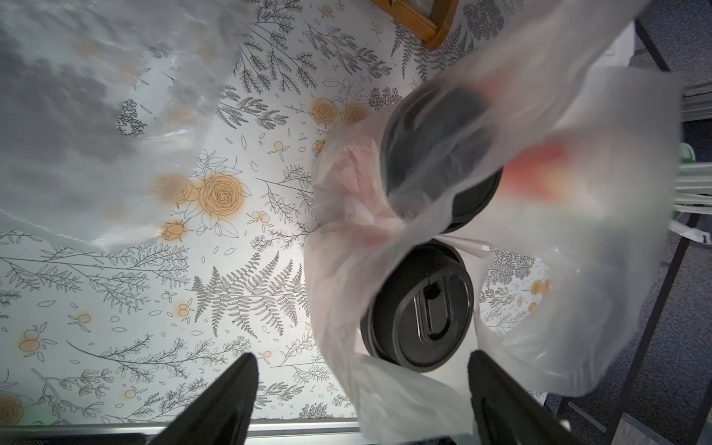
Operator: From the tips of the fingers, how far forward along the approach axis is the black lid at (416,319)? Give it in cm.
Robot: 4.8 centimetres
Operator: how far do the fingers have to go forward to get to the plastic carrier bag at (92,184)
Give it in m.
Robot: 0.151 metres
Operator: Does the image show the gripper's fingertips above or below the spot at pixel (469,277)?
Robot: Below
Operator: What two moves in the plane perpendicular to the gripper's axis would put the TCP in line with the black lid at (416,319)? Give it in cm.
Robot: Right 3.4 centimetres, down 2.9 centimetres
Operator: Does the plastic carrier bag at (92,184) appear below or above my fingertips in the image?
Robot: Above
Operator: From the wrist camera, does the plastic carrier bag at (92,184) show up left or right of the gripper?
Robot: Left
